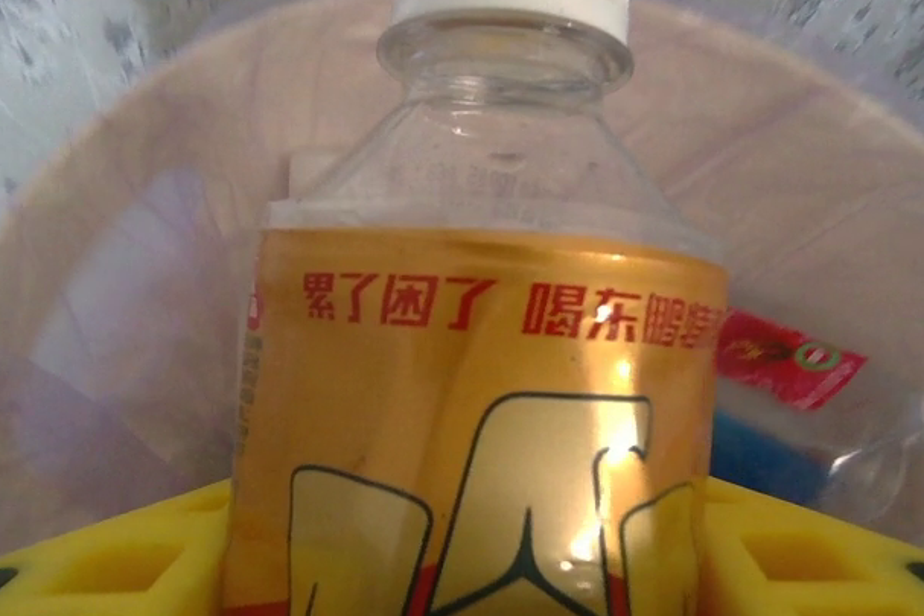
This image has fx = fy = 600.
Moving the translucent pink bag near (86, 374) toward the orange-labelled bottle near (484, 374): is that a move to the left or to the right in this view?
Right
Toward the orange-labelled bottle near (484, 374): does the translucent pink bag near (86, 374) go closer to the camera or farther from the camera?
Closer
